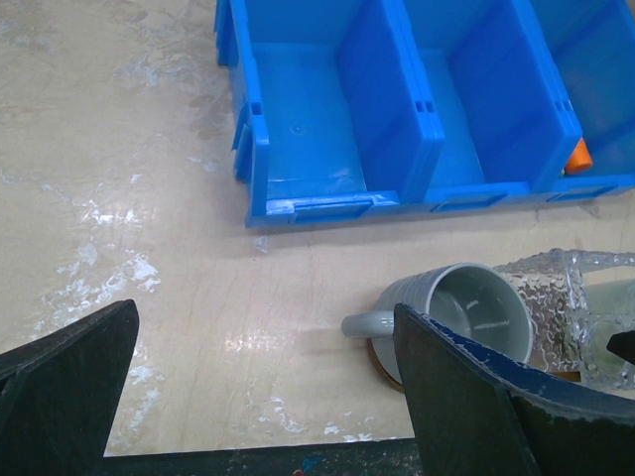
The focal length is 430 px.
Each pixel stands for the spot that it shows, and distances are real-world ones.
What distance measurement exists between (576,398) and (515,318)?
296 mm

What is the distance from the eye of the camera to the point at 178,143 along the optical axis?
0.415 metres

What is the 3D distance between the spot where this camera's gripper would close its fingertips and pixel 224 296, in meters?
0.247

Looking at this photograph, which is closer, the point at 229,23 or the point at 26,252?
the point at 26,252

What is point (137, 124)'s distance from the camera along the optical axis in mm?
408

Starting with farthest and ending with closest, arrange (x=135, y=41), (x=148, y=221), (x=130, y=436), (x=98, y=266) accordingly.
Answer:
(x=135, y=41)
(x=148, y=221)
(x=98, y=266)
(x=130, y=436)

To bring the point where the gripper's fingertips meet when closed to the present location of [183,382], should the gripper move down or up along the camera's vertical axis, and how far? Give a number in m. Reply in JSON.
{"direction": "down", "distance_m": 0.096}

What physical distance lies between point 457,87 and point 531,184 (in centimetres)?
16.3

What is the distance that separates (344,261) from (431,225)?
0.112m

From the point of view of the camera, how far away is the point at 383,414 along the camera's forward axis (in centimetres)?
39.6

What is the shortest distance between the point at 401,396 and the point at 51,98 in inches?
17.20

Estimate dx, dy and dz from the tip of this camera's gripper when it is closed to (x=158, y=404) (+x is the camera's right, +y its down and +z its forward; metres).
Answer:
(-0.113, 0.111, 0.194)

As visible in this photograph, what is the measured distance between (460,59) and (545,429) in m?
0.545

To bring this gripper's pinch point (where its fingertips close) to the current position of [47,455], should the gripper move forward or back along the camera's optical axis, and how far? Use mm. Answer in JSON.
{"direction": "back", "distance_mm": 60}

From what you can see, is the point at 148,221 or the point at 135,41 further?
the point at 135,41

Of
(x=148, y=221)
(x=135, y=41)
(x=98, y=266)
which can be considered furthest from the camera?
(x=135, y=41)

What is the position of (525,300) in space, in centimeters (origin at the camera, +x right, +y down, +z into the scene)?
(16.2, 5.0, 34.8)

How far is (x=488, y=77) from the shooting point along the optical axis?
0.493 metres

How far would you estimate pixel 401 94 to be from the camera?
0.385m

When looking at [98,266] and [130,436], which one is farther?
[98,266]

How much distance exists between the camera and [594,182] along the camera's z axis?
0.486 m

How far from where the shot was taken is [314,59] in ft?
1.619

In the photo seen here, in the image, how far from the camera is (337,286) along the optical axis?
42.0 cm

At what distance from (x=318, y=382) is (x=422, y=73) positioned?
28.9 cm

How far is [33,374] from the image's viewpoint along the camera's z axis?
8.2 centimetres

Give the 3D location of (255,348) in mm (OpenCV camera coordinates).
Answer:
(-56, 99, 378)

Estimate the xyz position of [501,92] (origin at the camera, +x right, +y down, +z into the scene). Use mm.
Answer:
(198, -157, 477)
